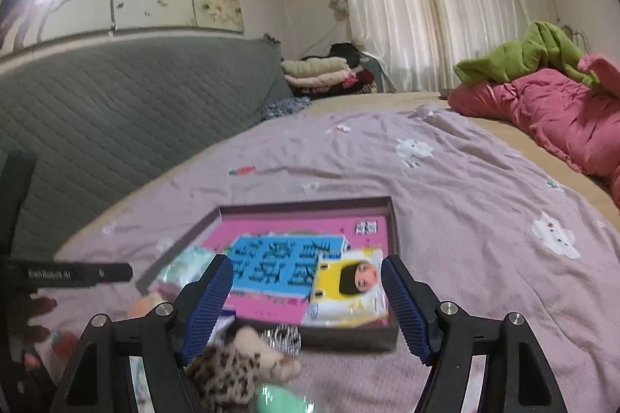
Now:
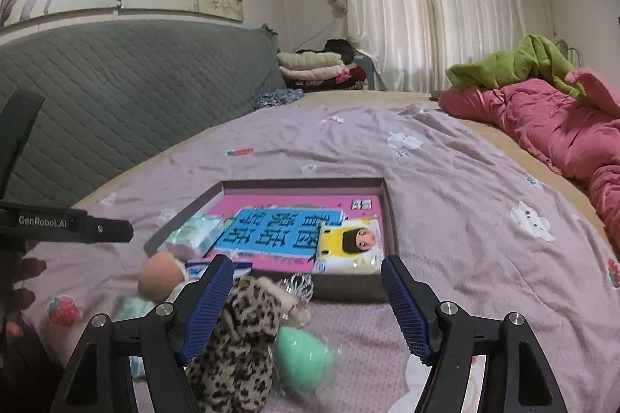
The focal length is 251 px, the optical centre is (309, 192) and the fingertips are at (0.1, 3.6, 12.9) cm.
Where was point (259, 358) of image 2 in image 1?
out of view
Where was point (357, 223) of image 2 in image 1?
[358, 255]
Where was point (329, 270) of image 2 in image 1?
[321, 317]
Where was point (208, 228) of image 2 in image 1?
[199, 263]
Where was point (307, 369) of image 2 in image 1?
out of view
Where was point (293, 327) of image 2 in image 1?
[275, 385]
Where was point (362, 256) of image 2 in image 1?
[360, 299]
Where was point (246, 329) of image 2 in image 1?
[214, 396]
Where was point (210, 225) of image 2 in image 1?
[201, 260]
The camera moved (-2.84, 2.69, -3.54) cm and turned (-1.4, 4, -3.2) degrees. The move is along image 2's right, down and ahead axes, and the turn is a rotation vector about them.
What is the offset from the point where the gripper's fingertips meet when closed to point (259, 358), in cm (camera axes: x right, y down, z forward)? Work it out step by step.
Same point in image 1: out of view, so can't triangulate
Depth ≈ 13.7 cm
Right of the camera ≈ -3.3 cm
Down from the camera ≈ 11.1 cm
Offset = (right, down, depth) − fingertips = (-3.3, 11.1, 13.7) − (0.1, 3.6, 12.9) = (-3.4, 7.5, 0.8) cm
Between the fingers? no
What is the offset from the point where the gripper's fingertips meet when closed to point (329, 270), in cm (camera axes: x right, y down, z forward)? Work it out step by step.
Same point in image 1: (321, 317)
Lens distortion: too large to triangulate
Depth ≈ 23.7 cm
Right of the camera ≈ 1.9 cm
Down from the camera ≈ 7.7 cm
Offset = (right, down, depth) − fingertips = (1.9, 7.7, 23.7) − (0.1, 3.6, 12.9) = (1.8, 4.1, 10.8) cm
Between the fingers? no
